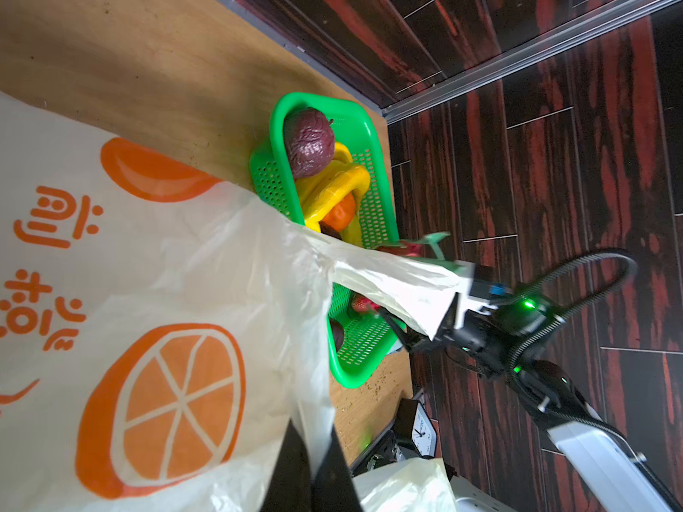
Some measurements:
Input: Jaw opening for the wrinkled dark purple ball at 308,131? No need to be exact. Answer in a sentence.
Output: It measures about 60 millimeters.
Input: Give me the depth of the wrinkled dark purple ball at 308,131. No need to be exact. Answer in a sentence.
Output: The depth is 329 millimeters.
